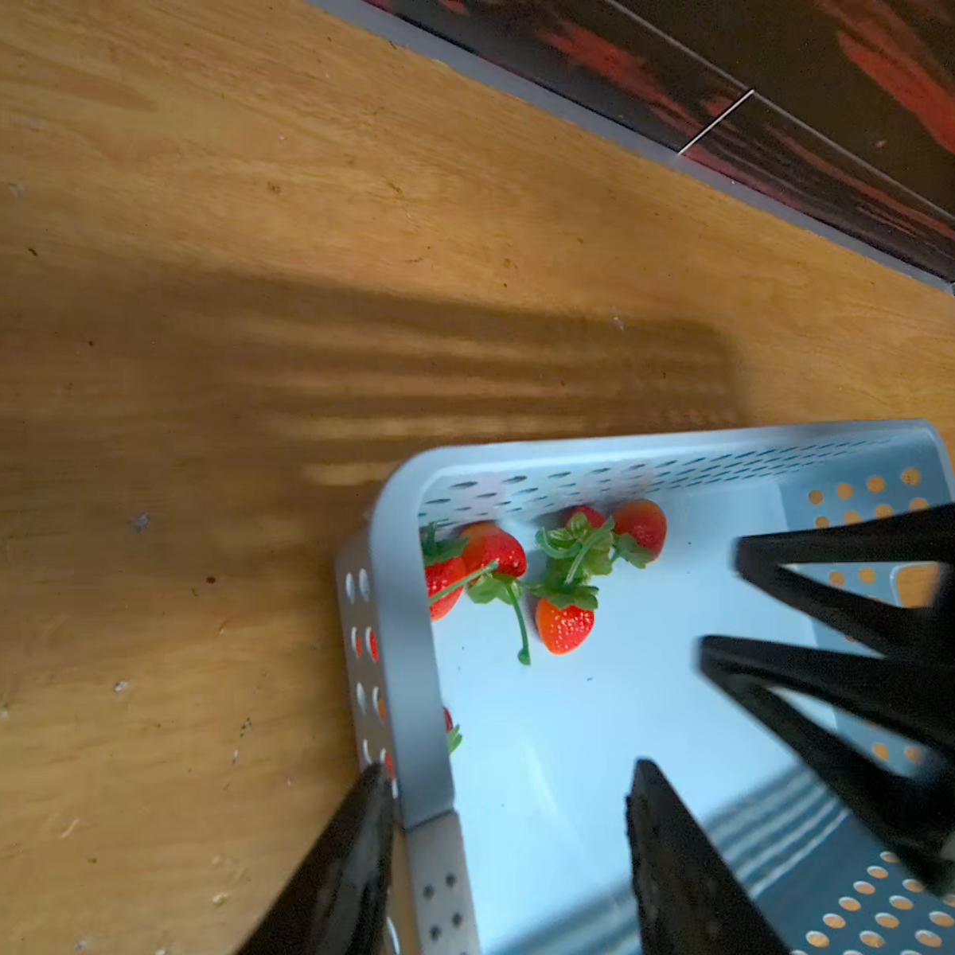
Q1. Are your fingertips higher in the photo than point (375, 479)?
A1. No.

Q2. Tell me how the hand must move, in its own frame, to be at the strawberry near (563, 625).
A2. Shift 2.9 cm to the right, 5.5 cm down and 10.2 cm forward.

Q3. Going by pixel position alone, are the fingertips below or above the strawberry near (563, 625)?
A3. In the picture, the fingertips are below the strawberry near (563, 625).

